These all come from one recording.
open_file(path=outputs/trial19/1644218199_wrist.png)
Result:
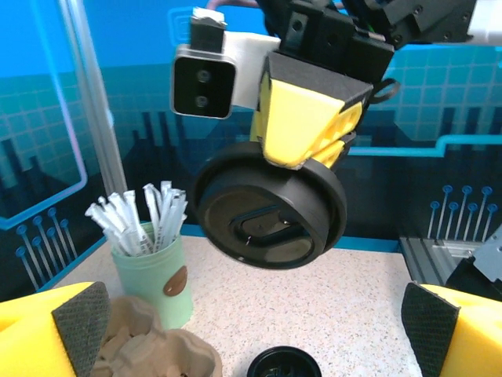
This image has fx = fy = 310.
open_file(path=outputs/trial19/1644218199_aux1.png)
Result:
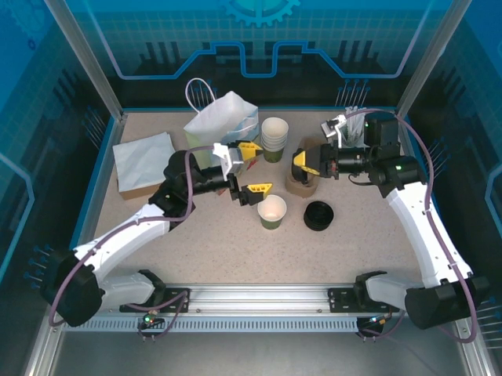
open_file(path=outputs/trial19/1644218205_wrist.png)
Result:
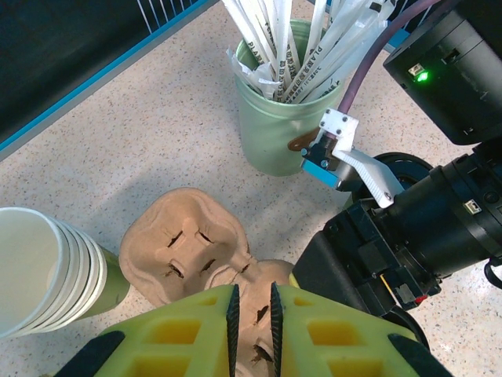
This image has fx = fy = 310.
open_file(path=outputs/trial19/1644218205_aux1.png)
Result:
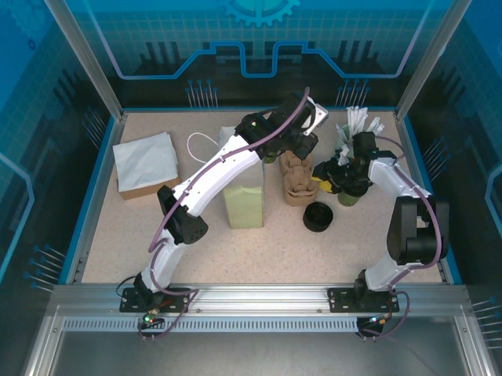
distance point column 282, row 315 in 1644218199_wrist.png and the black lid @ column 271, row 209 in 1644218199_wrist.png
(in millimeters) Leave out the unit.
427

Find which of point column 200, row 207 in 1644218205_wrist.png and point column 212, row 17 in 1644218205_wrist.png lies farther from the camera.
point column 212, row 17 in 1644218205_wrist.png

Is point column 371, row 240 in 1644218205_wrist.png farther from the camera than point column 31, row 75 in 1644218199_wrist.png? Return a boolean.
False

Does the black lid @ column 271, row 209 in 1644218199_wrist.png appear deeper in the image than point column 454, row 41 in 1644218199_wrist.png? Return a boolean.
False

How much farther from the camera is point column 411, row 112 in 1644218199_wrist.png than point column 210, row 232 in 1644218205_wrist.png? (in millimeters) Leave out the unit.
292

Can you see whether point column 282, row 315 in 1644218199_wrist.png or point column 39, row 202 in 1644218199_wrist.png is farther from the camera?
point column 39, row 202 in 1644218199_wrist.png

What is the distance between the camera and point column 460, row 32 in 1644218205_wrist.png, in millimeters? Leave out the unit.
125

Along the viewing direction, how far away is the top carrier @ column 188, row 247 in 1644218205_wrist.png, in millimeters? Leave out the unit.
318

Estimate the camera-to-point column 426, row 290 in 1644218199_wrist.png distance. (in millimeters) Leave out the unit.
82

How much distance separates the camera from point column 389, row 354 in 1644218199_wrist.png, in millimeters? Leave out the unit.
441

